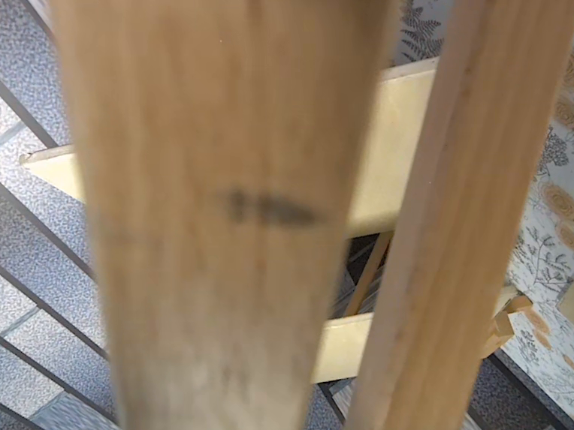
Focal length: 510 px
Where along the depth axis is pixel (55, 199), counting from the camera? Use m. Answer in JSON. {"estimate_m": 0.625}
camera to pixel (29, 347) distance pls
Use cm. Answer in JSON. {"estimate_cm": 73.6}
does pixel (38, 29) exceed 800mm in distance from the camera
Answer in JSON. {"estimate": false}
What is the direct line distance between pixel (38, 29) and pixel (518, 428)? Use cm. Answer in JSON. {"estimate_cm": 86.3}
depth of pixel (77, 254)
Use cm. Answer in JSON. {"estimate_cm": 69.1}
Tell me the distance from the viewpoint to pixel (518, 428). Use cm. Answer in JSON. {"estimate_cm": 86.6}
